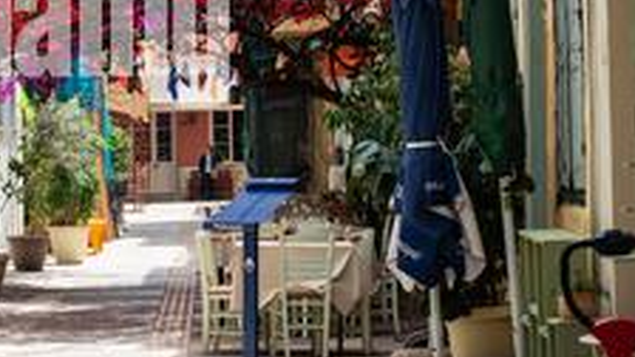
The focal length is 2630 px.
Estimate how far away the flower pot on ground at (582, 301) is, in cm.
1394.5
